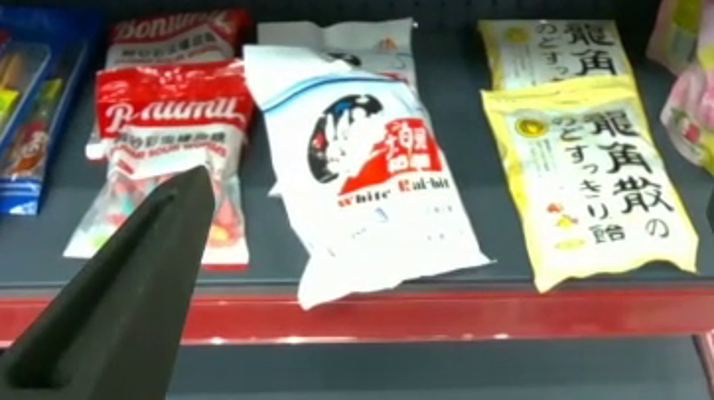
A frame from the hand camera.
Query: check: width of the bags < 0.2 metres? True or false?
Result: true
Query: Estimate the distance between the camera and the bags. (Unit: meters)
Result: 0.455 metres
